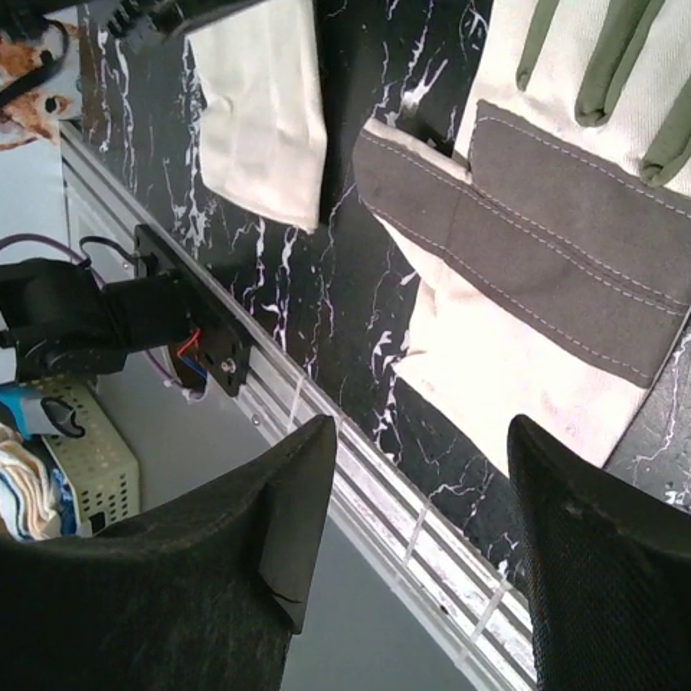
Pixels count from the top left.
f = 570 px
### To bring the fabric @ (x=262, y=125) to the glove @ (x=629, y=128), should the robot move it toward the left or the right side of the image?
Right.

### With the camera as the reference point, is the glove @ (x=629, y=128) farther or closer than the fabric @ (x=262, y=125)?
Closer.

